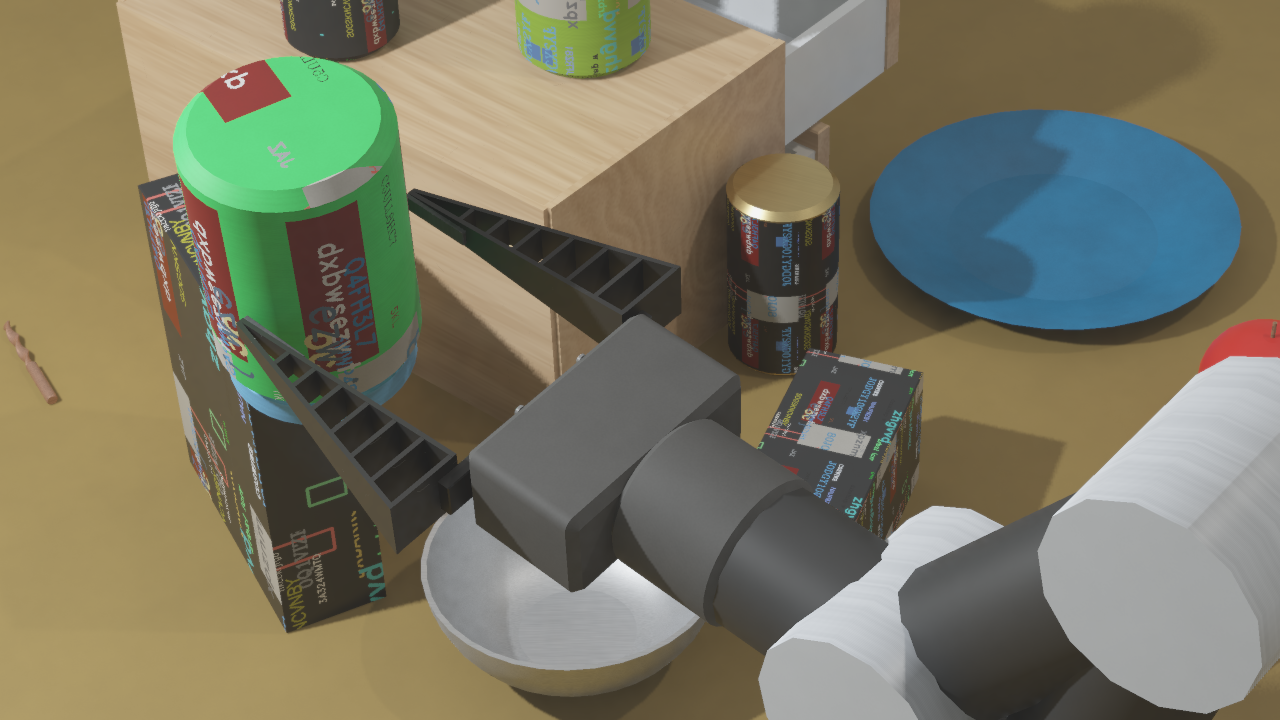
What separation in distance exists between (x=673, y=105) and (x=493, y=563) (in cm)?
27.9

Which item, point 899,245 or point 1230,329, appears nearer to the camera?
point 1230,329

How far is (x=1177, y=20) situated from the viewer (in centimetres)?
185.7

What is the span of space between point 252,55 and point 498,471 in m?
0.642

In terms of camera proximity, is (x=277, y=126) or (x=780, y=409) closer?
(x=277, y=126)

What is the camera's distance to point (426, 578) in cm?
136.5

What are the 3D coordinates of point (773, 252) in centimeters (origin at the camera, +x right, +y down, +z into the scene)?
(7.7, -6.2, 150.7)

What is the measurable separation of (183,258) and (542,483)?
451 millimetres

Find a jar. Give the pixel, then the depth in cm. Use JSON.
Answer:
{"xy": [302, 223], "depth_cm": 100.0}

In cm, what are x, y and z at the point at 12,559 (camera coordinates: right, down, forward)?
(-35.2, 11.2, 146.9)

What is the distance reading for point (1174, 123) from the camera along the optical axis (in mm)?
1759

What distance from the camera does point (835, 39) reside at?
159.4 centimetres

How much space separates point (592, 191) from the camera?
143.6cm

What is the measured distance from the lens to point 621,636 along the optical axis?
140.3 cm

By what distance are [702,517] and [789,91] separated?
67.8cm

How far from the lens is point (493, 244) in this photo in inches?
41.70

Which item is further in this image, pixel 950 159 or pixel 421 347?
pixel 950 159

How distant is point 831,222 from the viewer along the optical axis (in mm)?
1510

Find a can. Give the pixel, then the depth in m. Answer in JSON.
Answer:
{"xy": [782, 261], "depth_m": 1.510}
